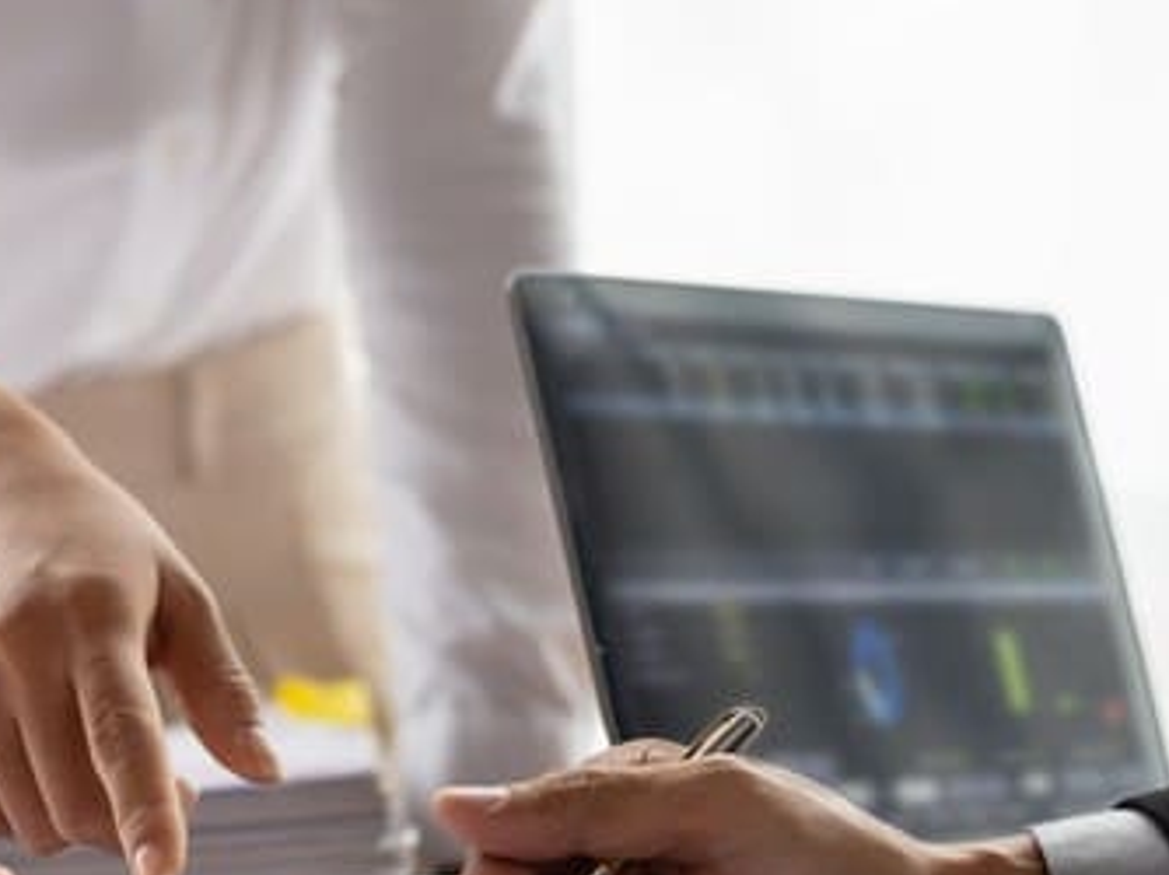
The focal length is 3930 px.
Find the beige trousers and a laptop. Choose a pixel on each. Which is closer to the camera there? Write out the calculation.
Beige trousers: pixel (148, 435), depth ≈ 165.2 cm
Laptop: pixel (841, 540), depth ≈ 124.6 cm
Compare the depths: 124.6 < 165.2
Answer: laptop
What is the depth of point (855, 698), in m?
1.215
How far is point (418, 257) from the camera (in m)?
1.508
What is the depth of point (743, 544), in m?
1.210
